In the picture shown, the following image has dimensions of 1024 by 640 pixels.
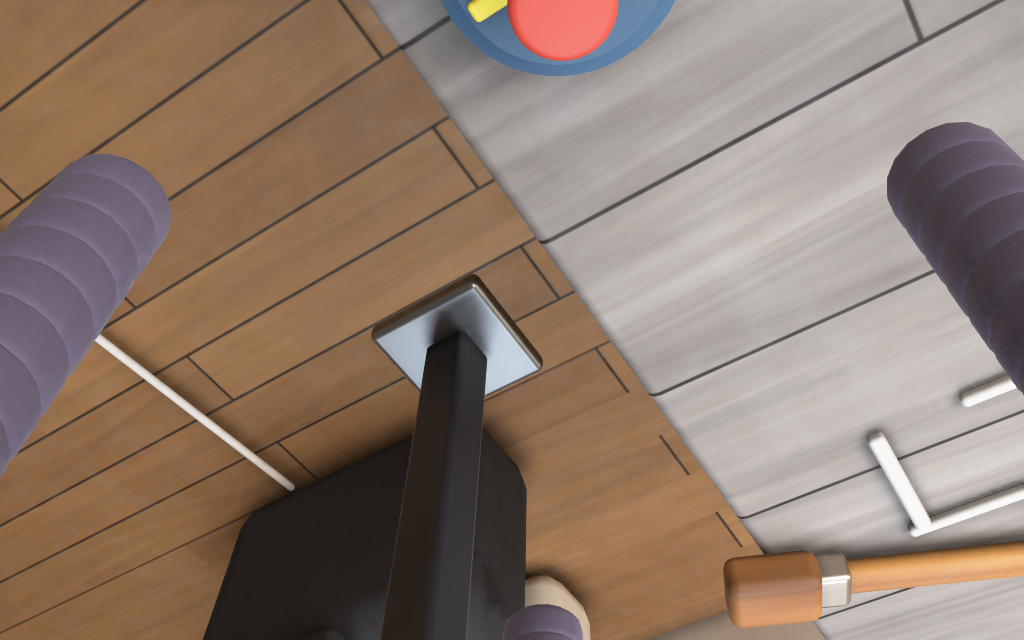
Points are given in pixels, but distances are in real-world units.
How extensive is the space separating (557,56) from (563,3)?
0.054ft

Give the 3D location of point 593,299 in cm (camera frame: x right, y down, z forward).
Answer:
(4.3, -1.1, 48.9)

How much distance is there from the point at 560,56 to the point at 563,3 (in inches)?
0.65

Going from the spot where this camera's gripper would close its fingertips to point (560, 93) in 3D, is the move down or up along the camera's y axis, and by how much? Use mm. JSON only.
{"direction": "up", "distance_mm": 111}

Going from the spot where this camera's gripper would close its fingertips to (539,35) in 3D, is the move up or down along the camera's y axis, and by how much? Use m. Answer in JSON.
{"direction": "up", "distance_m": 0.094}

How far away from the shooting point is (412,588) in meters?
0.36

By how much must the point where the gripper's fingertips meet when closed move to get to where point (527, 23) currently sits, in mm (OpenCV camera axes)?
(2, -97, 152)

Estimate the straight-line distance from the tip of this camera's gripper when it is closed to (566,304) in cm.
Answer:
127.6

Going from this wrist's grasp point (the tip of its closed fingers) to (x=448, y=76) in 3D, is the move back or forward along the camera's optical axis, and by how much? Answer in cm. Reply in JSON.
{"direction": "forward", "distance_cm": 28.9}

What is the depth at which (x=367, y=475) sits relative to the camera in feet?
4.92

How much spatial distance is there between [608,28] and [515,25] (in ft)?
0.09

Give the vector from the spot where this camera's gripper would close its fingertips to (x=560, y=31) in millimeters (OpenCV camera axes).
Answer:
(12, -95, 153)

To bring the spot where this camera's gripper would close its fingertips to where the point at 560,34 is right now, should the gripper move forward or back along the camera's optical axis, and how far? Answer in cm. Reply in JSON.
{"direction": "forward", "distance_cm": 15.4}

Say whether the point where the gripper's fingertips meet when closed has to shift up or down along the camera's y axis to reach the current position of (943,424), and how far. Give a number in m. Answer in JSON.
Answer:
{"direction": "down", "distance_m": 0.054}

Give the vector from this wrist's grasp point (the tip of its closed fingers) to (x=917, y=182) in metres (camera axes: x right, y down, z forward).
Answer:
(0.042, -0.022, -0.028)

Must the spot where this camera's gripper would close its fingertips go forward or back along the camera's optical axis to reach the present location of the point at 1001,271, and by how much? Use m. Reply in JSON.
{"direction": "back", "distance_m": 0.045}

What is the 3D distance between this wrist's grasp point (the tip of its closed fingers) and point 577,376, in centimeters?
136.1

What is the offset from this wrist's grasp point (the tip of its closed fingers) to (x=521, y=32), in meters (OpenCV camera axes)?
(0.000, -0.095, 0.154)

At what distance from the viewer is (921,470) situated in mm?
556

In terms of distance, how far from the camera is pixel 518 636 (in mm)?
156
